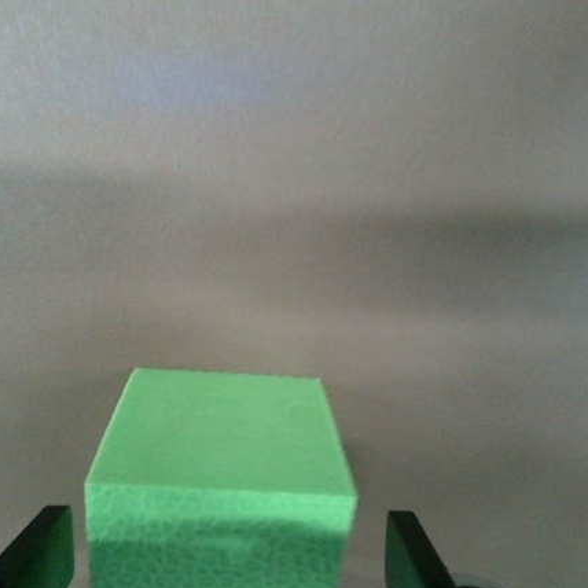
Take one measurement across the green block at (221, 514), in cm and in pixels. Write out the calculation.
Physical span ≈ 5.9 cm
Endpoints: (87, 514), (352, 514)
Apparent span = 352 − 87 = 265 px
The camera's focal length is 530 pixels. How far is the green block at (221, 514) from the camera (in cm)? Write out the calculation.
Distance = focal length × physical span ÷ apparent span = 530 × 5.9 ÷ 265 = 11.8 cm
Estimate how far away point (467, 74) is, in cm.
13.9
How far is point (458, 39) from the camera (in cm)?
13.5
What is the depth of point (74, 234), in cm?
14.9
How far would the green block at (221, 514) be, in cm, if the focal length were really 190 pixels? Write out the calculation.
Distance = focal length × physical span ÷ apparent span = 190 × 5.9 ÷ 265 = 4.2 cm
